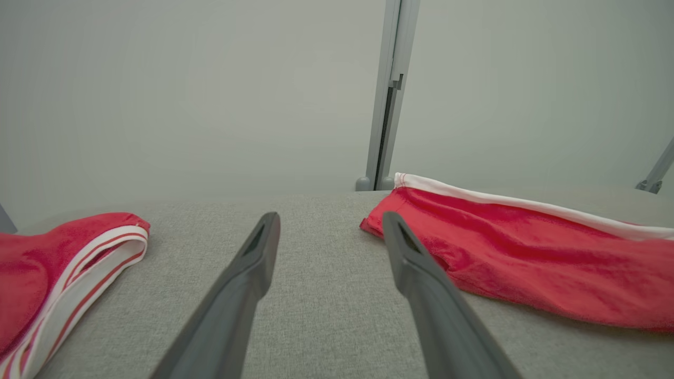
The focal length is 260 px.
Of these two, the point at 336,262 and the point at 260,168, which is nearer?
the point at 336,262

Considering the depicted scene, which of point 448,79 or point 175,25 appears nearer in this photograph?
point 175,25

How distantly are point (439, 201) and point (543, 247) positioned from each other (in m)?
0.115

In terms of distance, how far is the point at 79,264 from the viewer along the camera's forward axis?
191mm

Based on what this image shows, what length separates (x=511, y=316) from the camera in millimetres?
195

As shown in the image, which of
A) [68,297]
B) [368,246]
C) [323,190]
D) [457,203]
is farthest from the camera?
[323,190]

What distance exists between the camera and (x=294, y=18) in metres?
0.513

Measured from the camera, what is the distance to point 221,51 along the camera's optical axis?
52.1cm

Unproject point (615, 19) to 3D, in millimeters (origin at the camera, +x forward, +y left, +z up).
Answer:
(588, -695, 454)

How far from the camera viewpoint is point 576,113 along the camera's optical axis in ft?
2.324

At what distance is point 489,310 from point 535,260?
0.070 meters

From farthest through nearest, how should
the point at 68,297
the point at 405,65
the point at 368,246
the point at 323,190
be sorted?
the point at 323,190 > the point at 405,65 > the point at 368,246 > the point at 68,297

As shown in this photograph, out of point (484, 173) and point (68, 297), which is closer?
point (68, 297)

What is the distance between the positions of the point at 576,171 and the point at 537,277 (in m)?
0.892

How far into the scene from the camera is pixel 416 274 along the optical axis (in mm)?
76

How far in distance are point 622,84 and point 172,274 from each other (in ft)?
3.689

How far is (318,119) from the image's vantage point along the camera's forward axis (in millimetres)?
624

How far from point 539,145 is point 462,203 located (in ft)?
2.143

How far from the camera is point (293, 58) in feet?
1.800

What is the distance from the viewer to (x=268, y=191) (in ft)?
2.295

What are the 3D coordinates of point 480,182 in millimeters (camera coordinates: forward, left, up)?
(787, -438, 55)

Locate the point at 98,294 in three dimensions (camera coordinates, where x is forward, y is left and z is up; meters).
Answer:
(0.190, 0.185, -0.072)

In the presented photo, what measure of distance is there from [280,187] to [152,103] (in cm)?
33.9
